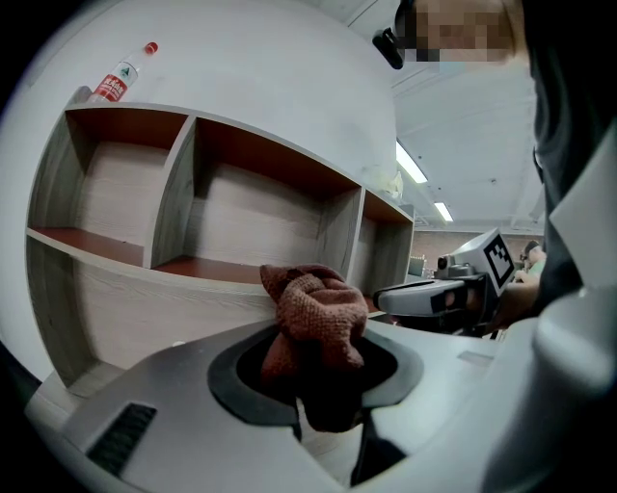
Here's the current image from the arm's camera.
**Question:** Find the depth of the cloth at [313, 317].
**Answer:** 7.6 centimetres.

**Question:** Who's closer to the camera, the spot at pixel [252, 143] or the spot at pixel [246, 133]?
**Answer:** The spot at pixel [246, 133].

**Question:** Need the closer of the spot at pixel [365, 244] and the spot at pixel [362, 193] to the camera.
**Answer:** The spot at pixel [362, 193].

